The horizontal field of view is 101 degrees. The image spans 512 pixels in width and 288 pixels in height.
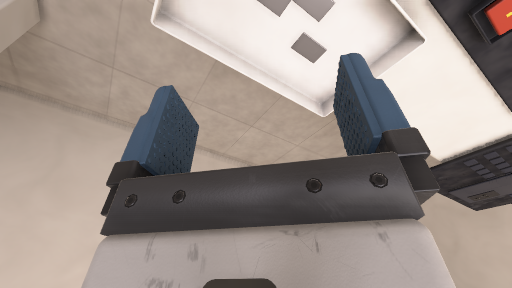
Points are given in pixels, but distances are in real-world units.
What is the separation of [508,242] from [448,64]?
103.51 inches

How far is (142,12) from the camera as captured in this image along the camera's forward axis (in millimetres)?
1032

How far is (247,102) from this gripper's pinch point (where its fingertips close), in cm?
141.9

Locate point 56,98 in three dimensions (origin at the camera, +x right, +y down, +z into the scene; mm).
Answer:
(-1396, -318, 1480)

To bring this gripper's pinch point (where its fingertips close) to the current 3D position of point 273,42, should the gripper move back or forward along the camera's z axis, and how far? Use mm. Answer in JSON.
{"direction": "forward", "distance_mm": 254}

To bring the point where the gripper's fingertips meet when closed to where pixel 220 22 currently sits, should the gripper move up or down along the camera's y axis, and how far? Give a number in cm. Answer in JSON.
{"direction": "up", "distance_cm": 17.5}

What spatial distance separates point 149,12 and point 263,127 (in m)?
1.053

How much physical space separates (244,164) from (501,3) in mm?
2011

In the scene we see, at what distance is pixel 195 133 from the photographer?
0.142 m

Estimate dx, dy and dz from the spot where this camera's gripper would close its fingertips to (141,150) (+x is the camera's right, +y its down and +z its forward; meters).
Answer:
(-0.052, 0.032, -0.034)

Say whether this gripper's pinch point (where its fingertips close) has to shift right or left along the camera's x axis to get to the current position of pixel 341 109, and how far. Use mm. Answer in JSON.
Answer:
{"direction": "right", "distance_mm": 45}

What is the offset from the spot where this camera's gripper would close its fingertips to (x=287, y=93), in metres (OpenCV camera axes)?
(0.065, -0.077, 0.313)

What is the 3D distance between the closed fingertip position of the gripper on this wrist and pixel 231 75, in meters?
1.279

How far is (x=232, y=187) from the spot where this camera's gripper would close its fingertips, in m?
0.075

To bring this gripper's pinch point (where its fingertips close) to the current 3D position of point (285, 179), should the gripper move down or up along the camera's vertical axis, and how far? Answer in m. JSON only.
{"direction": "down", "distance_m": 0.040}

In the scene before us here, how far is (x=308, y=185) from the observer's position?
0.062m

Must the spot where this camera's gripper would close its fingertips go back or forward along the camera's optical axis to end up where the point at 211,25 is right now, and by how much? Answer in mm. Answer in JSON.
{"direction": "forward", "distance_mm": 230}

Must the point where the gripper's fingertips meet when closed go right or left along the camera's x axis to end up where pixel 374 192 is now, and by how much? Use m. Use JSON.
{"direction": "right", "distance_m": 0.032}

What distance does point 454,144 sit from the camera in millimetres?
671

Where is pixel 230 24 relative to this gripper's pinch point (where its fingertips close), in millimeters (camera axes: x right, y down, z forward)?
(-44, -173, 228)
